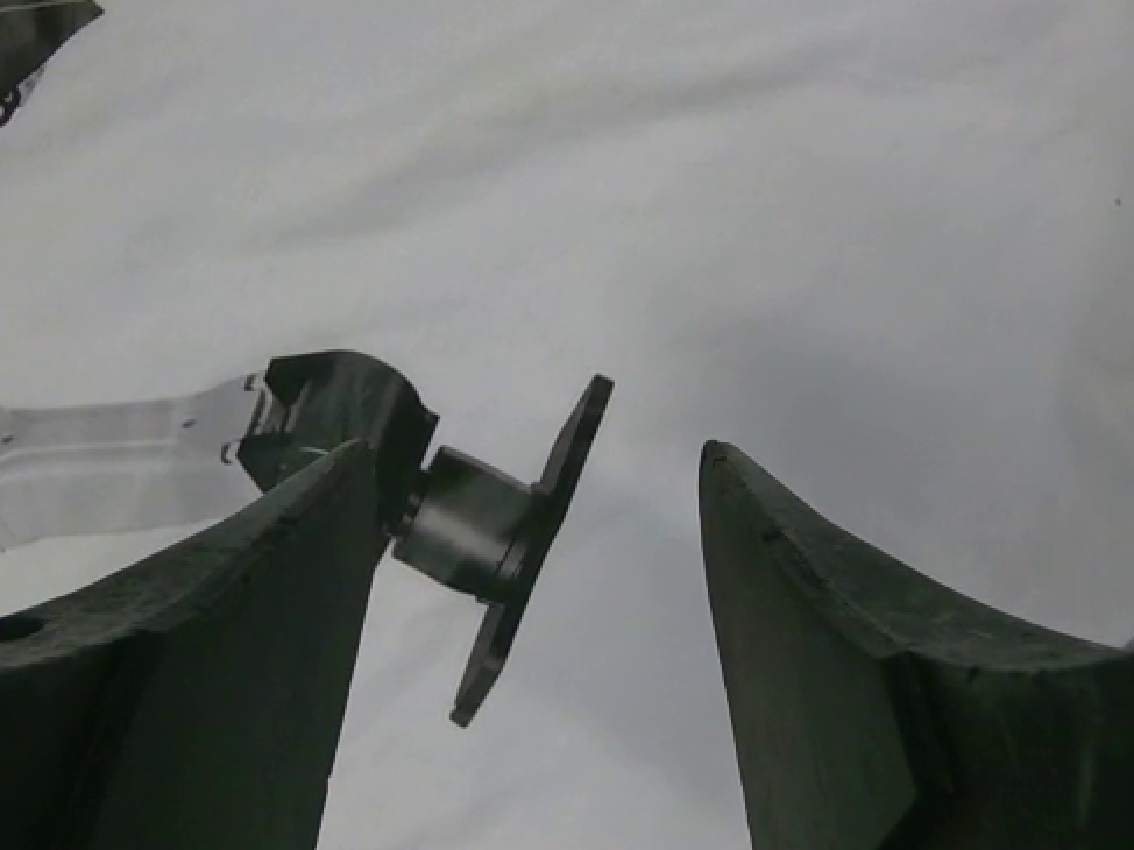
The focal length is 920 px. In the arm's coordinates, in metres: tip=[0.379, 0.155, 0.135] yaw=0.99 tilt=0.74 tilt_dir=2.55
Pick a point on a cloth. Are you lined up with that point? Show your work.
Cloth: at (858, 126)
Going straight down, the gripper lands at: (550, 358)
Error right in the picture ≈ 0.088 m
Error up in the picture ≈ 0.066 m
Picture right, in the arm's axes = (cos(yaw), sin(yaw)) = (cos(0.99), sin(0.99)) = (0.549, 0.836)
Picture up, in the arm's axes = (-sin(yaw), cos(yaw)) = (-0.836, 0.549)
Move = error right × picture right + error up × picture up = 0.088 × (0.549, 0.836) + 0.066 × (-0.836, 0.549) = (-0.007, 0.110) m
Goal = tip + move = (0.379, 0.155) + (-0.007, 0.110) = (0.372, 0.265) m
Length of the move = √((-0.007)² + 0.110²) = 0.110 m
Lined up (within 0.02 m)? 0.110 ≥ 0.02, so no
